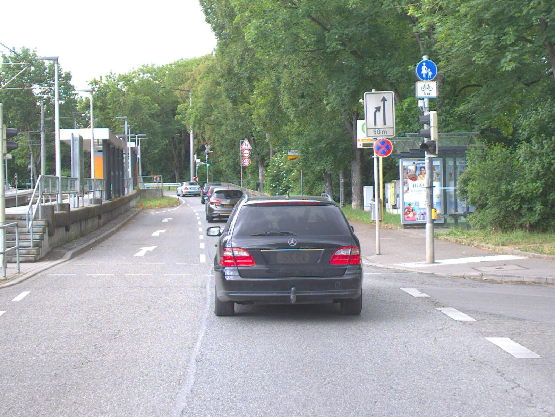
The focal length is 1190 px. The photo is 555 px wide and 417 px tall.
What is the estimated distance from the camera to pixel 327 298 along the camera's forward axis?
13053mm

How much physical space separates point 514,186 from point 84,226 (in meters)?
11.9

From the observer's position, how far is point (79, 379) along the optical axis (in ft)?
31.3

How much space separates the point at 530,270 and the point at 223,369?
12.4 m

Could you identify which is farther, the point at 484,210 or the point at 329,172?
the point at 329,172

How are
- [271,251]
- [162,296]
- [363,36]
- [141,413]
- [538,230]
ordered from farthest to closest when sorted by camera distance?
[363,36], [538,230], [162,296], [271,251], [141,413]

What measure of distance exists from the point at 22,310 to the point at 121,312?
133 cm

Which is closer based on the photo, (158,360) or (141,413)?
(141,413)

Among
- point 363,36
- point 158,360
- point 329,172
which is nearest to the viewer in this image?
point 158,360

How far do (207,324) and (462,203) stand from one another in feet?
75.0

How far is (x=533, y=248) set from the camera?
25541 mm

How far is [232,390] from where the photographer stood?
30.1 feet

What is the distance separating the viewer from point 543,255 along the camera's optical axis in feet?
78.2

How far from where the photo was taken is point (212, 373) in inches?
391

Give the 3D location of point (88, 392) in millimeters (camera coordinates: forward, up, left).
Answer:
(8953, -1369, 1422)

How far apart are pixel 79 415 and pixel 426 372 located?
329 centimetres

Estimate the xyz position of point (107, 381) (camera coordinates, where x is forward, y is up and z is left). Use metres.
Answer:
(9.44, -1.36, 1.34)

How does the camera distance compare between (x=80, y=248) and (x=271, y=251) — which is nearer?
(x=271, y=251)

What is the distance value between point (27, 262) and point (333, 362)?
39.6 ft

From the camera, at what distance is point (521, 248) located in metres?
26.3

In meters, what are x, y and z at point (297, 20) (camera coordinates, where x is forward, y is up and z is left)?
(39.37, 6.18, -0.65)

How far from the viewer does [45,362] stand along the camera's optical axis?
34.2 feet

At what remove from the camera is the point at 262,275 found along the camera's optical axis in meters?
13.1
